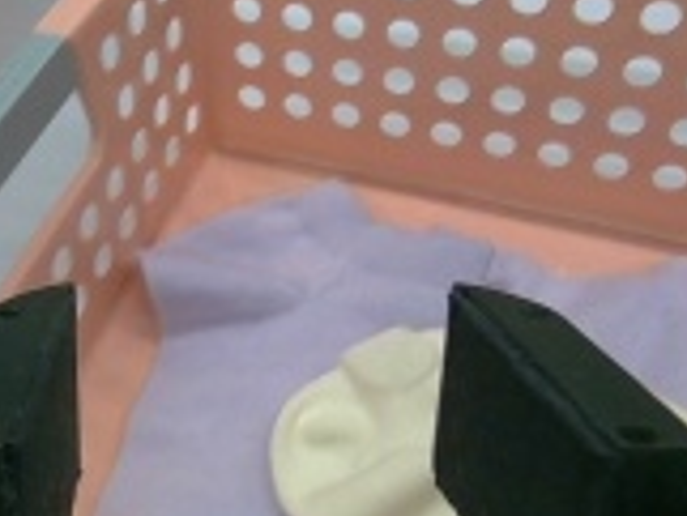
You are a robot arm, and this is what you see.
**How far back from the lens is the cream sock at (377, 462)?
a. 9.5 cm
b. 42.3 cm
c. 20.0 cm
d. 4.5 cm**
c

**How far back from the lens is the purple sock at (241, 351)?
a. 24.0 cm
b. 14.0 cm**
a

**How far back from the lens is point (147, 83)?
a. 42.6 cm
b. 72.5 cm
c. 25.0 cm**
c

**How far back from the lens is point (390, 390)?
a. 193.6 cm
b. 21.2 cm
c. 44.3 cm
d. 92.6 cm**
b

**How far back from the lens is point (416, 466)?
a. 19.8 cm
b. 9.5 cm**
a

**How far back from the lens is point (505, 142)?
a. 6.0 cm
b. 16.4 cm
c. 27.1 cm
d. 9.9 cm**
c

